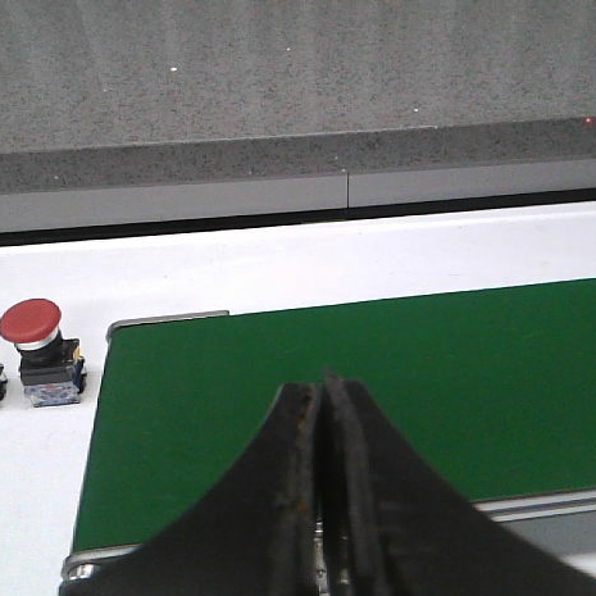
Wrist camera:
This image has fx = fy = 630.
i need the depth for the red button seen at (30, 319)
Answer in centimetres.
It's roughly 41.2 centimetres from the lens.
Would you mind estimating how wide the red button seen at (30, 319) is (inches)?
Looks like 1.5 inches.
